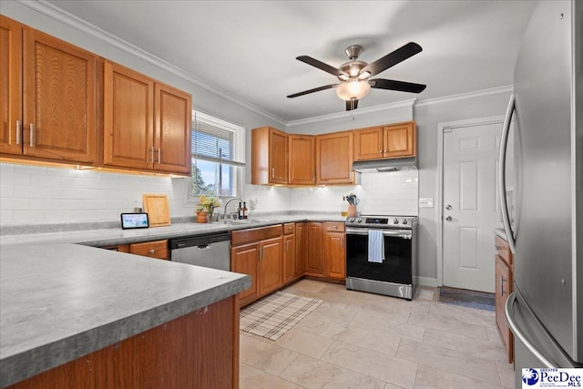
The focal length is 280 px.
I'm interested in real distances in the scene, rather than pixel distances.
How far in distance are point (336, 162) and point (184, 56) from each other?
8.32 feet

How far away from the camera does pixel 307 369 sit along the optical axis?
202 centimetres

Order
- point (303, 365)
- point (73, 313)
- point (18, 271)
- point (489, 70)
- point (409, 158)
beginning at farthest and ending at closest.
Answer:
1. point (409, 158)
2. point (489, 70)
3. point (303, 365)
4. point (18, 271)
5. point (73, 313)

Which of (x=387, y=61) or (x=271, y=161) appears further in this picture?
(x=271, y=161)

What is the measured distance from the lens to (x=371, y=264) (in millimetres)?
3639

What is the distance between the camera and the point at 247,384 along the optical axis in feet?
6.06

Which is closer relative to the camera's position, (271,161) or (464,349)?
(464,349)

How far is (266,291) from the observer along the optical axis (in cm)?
340

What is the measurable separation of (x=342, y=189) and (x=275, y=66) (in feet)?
7.63

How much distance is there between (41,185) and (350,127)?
12.8 ft

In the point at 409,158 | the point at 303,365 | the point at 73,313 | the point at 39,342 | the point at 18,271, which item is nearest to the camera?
the point at 39,342

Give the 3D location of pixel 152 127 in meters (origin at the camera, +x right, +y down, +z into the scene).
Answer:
(-1.23, -0.59, 2.53)

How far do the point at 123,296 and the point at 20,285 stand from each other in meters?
0.33

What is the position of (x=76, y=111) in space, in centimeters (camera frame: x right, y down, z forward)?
(-153, -59, 203)

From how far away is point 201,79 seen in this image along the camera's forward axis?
3373mm

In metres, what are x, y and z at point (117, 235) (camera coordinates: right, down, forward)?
(-1.26, 0.30, 2.05)

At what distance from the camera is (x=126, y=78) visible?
234 centimetres

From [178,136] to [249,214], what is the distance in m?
1.72

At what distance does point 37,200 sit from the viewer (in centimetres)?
208

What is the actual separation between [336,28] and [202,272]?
232cm

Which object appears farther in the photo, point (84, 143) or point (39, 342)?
point (84, 143)

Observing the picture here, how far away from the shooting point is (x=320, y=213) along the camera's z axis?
16.1 ft

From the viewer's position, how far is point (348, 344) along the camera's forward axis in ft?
7.71
